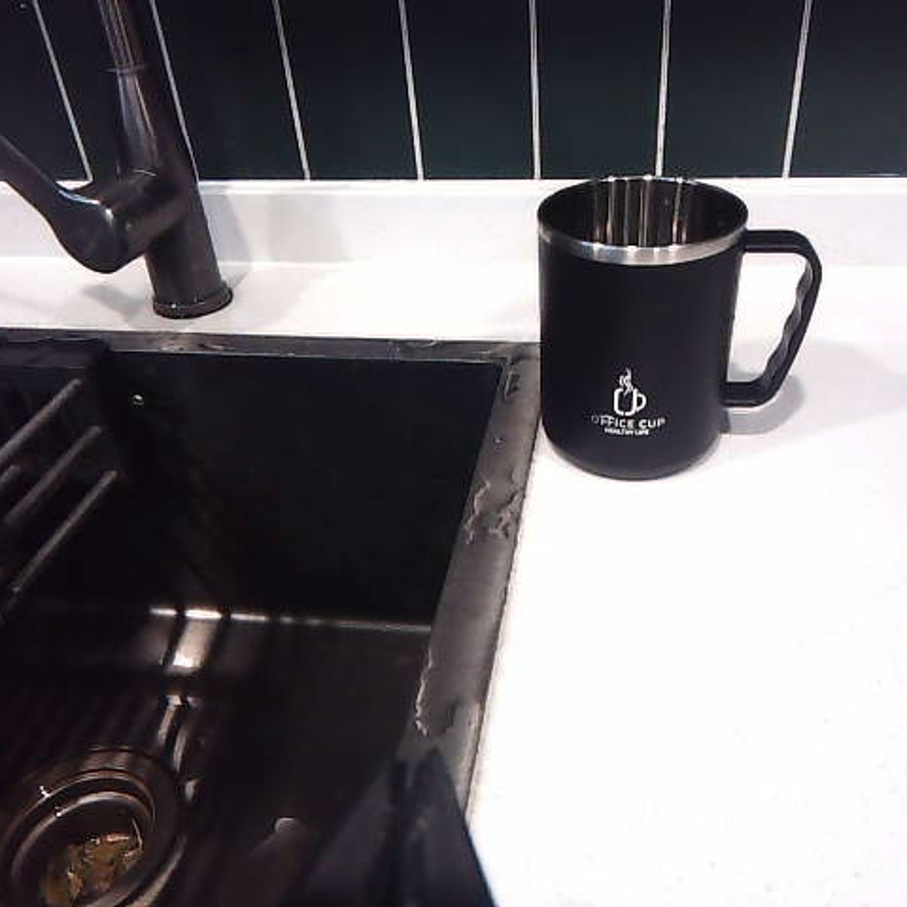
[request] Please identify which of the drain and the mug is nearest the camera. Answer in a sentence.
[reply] The mug is closer to the camera.
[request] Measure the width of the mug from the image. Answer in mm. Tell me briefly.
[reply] 112mm or so.
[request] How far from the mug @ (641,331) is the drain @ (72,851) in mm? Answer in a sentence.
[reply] My estimate is 433mm.
